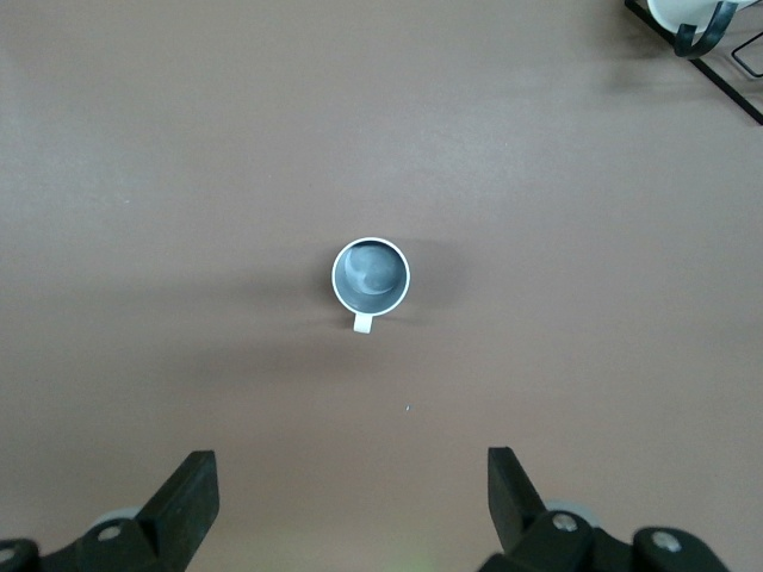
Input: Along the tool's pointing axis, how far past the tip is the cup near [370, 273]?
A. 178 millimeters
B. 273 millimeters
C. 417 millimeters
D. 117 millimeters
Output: C
